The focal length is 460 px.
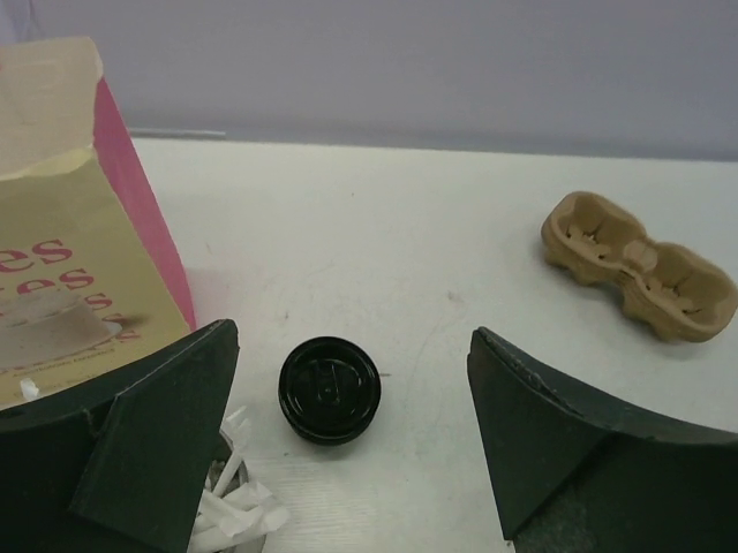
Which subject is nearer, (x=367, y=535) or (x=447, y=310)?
(x=367, y=535)

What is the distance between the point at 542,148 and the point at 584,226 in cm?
21.4

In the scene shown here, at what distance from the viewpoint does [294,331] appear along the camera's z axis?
1.588 ft

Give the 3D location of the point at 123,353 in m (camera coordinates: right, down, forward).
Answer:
(-0.218, 0.064, 0.405)

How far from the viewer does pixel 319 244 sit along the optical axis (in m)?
0.550

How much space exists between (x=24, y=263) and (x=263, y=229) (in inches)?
11.66

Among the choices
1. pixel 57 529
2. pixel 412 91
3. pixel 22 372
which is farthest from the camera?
pixel 412 91

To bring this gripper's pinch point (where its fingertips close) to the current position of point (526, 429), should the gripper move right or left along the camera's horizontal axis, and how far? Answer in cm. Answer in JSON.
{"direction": "right", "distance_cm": 3.8}

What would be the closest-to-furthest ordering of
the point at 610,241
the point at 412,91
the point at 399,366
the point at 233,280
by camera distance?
1. the point at 399,366
2. the point at 233,280
3. the point at 610,241
4. the point at 412,91

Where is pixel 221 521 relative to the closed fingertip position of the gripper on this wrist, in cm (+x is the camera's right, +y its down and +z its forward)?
(-6.4, 9.7, 6.4)

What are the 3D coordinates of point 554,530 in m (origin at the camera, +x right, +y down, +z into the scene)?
(0.033, 0.044, 0.079)

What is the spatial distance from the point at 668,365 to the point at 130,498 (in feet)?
1.865

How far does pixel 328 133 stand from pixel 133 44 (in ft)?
0.890

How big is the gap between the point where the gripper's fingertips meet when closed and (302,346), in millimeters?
261

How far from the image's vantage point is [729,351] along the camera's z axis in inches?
20.42

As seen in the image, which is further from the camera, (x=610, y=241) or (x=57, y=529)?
(x=610, y=241)

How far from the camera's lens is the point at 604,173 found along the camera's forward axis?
2.222ft

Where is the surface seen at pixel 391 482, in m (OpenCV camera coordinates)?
(0.023, 0.182, 0.409)

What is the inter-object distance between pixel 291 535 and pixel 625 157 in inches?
29.45

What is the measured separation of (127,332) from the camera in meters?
0.381

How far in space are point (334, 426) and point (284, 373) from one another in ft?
0.208

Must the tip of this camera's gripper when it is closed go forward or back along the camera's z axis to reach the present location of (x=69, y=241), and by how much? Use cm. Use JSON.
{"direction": "forward", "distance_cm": 12.5}

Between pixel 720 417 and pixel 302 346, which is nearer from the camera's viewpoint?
pixel 302 346

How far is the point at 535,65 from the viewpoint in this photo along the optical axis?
598 mm

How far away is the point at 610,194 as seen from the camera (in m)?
0.652

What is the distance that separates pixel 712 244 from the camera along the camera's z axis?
2.013ft

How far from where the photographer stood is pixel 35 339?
0.342 meters
